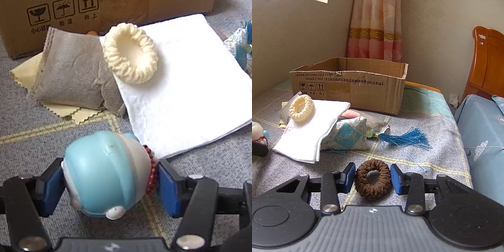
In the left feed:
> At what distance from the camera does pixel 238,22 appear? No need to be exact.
approximately 30 cm
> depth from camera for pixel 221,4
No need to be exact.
approximately 33 cm
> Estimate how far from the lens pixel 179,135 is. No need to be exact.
approximately 19 cm
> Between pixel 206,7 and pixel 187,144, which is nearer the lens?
pixel 187,144
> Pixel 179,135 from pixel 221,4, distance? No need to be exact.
approximately 24 cm
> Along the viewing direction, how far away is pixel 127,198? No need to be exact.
approximately 12 cm
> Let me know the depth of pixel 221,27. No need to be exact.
approximately 30 cm
